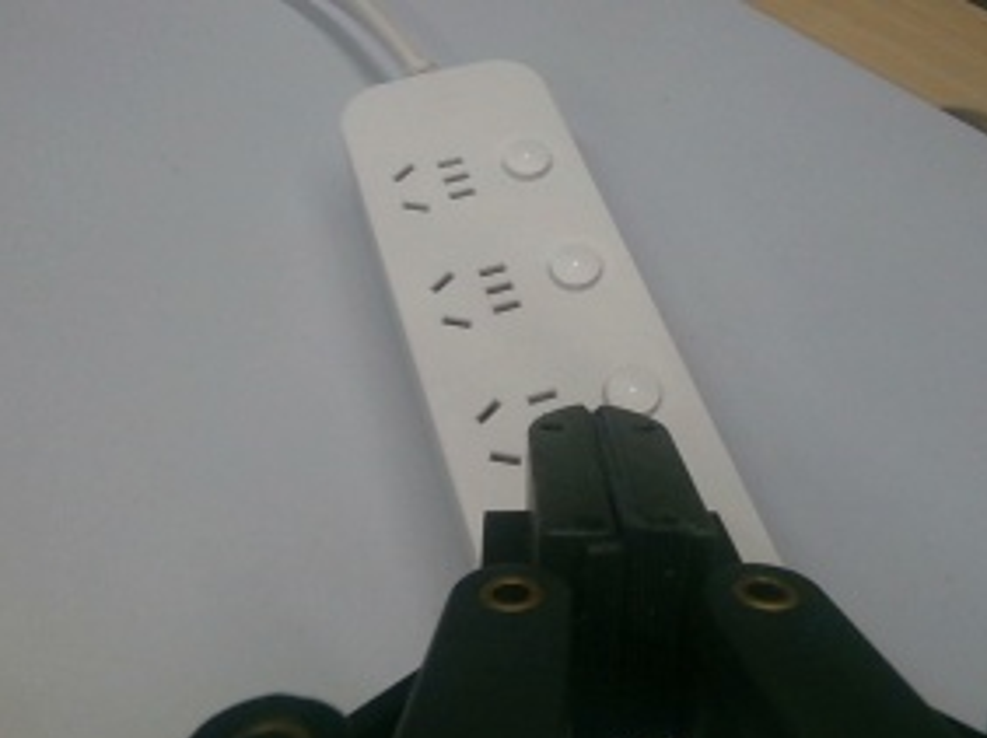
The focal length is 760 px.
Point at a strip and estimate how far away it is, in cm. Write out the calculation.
Position in the image: (523, 264)
Edge pixels: (425, 396), (645, 290)
Apparent size = √((645 − 425)² + (396 − 290)²) = 244 px
Physical size ≈ 6.7 cm
Distance = focal length × physical size / apparent size = 760 × 6.7 / 244 = 20.9 cm
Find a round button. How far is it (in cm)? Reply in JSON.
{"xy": [631, 386], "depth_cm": 19.2}
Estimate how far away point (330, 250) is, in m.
0.250
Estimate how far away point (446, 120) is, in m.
0.233
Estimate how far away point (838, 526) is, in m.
0.212
